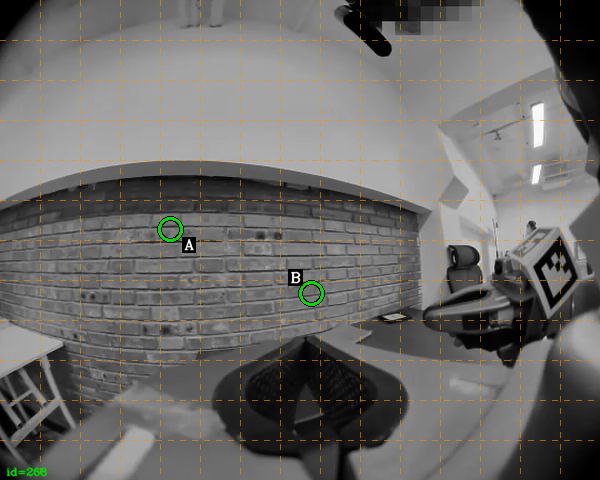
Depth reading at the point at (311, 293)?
Approx. 668 millimeters.
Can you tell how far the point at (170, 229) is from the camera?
Approx. 503 millimeters.
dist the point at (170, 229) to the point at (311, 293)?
Approx. 619 millimeters.
